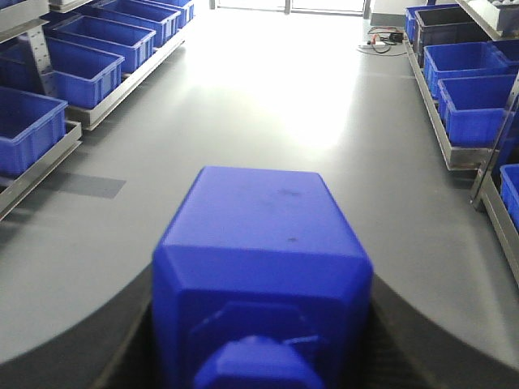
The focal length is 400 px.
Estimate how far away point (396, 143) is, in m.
2.132
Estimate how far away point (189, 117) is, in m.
2.373
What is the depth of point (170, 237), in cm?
9.0
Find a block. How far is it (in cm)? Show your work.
Pixel: (259, 235)
Edges: (152, 277), (371, 277)
Apparent span = 371 − 152 = 219 px
True span ≈ 4.7 cm
Depth = focal length × true span ÷ apparent span = 400 × 4.7 ÷ 219 = 8.6 cm
